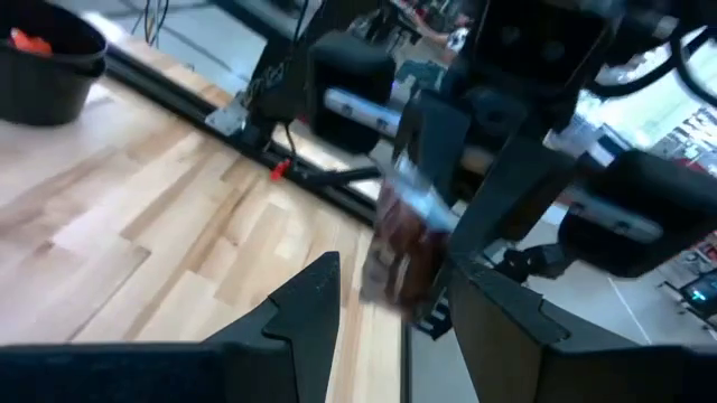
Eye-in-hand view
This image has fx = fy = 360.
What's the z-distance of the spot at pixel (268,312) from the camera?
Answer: 0.068 m
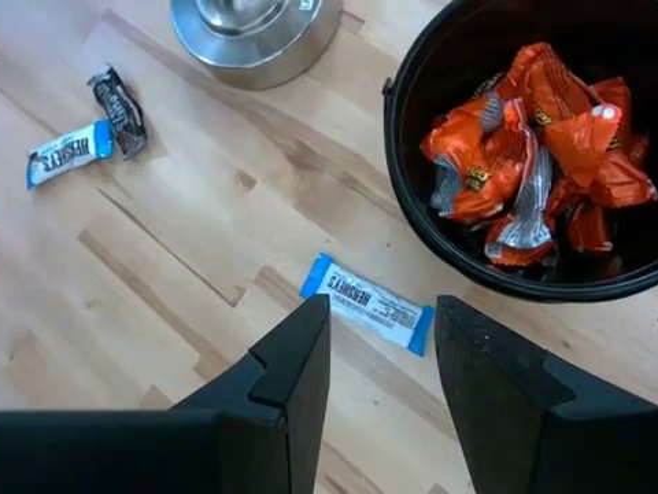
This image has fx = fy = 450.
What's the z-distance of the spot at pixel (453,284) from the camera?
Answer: 0.294 m
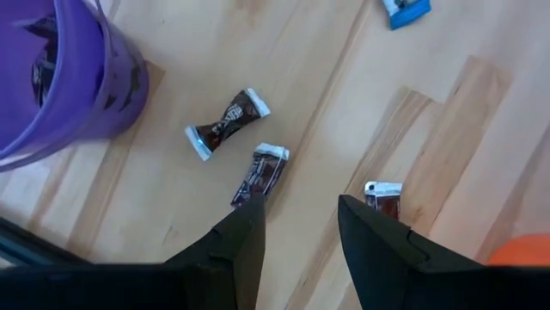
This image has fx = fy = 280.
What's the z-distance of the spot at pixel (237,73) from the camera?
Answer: 0.253 m
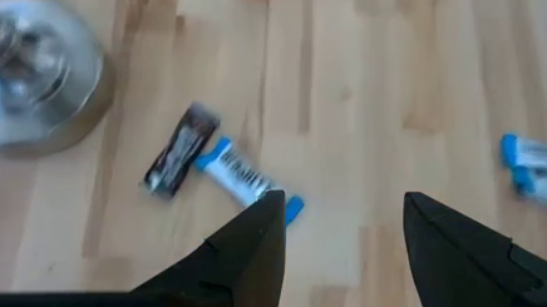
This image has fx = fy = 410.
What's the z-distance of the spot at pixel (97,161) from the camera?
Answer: 0.345 m
